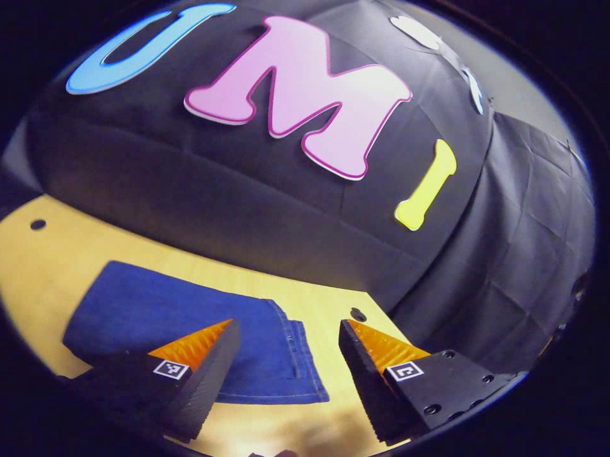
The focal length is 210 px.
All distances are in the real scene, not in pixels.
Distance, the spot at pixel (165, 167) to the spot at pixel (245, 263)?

28.4 centimeters

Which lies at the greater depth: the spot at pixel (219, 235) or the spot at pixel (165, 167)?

That would be the spot at pixel (219, 235).

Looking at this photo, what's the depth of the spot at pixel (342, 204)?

I'd estimate 40.8 centimeters.

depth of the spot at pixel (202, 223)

34.4 centimeters or so.

